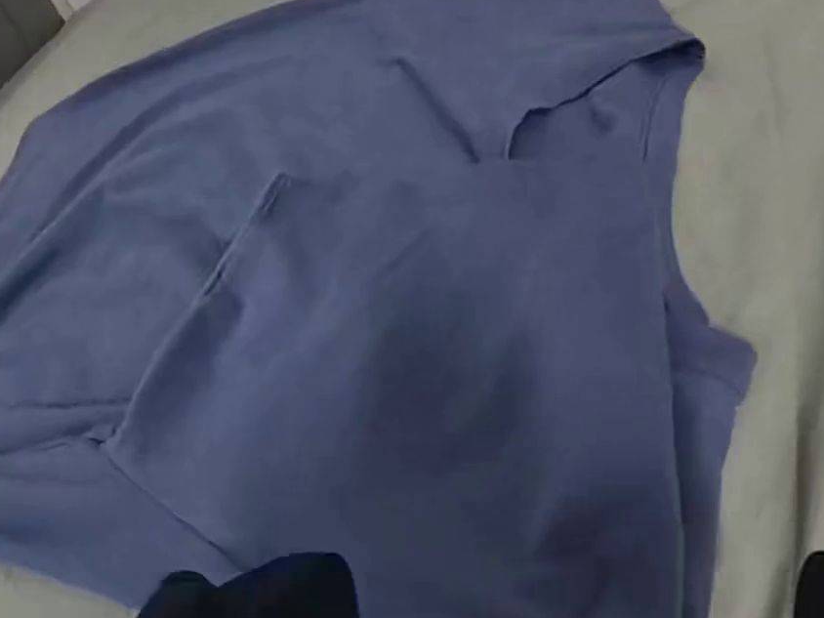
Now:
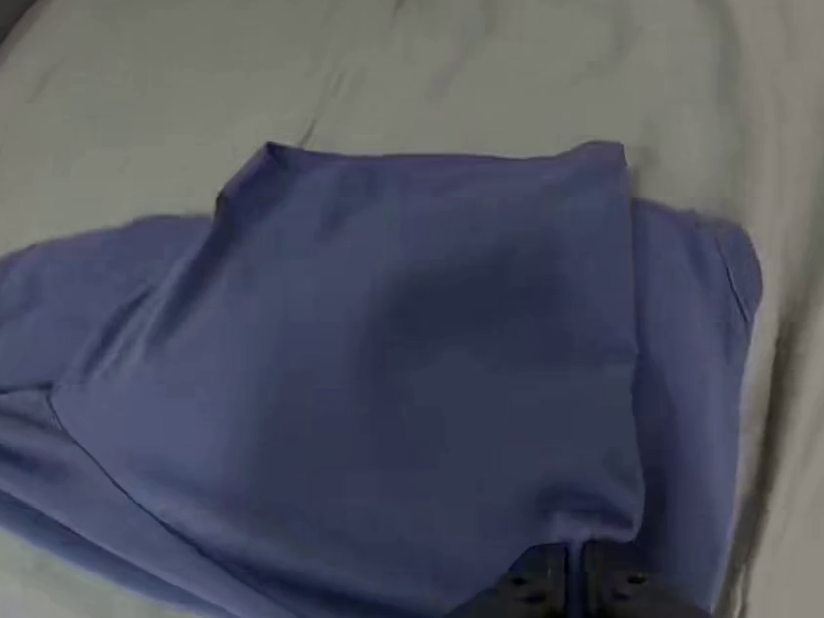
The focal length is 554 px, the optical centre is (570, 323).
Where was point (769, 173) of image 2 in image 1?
[777, 241]
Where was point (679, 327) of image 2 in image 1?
[702, 396]
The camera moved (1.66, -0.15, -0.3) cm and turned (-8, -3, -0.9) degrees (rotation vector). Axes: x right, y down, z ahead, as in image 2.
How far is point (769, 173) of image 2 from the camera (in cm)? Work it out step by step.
Same point in image 1: (777, 241)
Lens distortion: too large to triangulate
Depth by eye ≈ 20.1 cm
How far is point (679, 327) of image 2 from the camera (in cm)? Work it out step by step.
Same point in image 1: (702, 396)
Lens distortion: small
Corrected for the turn = (702, 396) rotated by (8, 3, 0.9) degrees = (731, 321)
Disparity in x = 731 - 679 = 52 px
Pixels from centre = 731 - 570 = 161 px
Depth = (focal length * move right - pixels from centre * move ahead) / disparity = (554 * 1.66 - 161 * (-0.3)) / 52 = (919.64 - (-48.3)) / 52 = 967.94 / 52 = 18.6 cm
